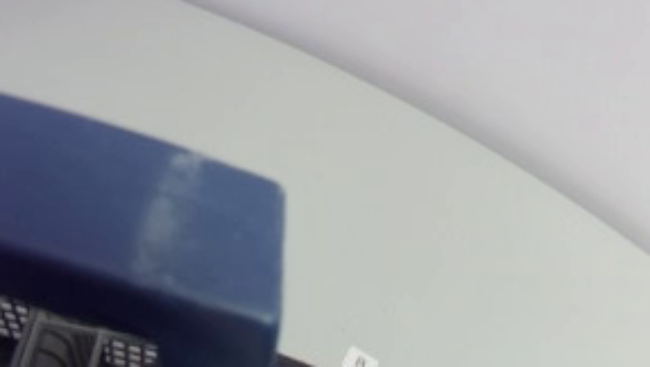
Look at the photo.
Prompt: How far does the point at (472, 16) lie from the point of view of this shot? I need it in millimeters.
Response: roughly 418mm

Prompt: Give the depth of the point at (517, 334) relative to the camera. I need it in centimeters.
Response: roughly 32cm

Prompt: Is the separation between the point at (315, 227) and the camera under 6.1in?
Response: no

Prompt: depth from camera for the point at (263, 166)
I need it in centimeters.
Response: roughly 36cm

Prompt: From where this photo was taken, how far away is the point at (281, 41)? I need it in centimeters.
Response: roughly 51cm

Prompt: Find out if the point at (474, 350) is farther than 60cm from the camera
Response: no

